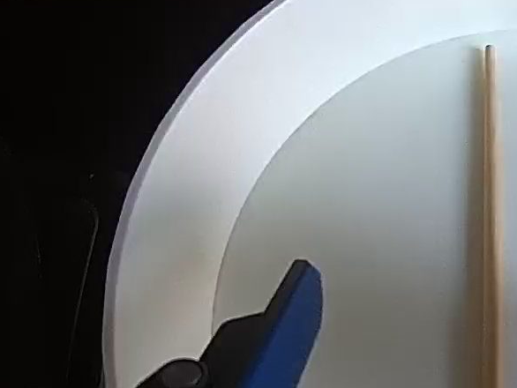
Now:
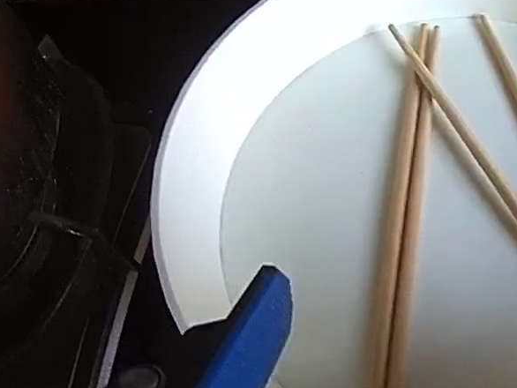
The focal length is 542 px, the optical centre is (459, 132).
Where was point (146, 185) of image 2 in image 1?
[99, 281]
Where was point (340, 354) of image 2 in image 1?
out of view
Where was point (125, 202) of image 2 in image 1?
[74, 315]
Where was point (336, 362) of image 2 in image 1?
out of view
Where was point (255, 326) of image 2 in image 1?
on the gripper
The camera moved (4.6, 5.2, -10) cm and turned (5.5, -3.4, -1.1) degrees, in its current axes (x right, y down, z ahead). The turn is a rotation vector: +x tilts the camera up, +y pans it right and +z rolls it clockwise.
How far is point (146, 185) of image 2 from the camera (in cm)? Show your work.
In image 1: (99, 281)
Lens distortion: too large to triangulate
Depth ≈ 29.4 cm
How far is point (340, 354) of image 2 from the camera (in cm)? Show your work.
In image 1: out of view, so can't triangulate
Depth ≈ 22.6 cm
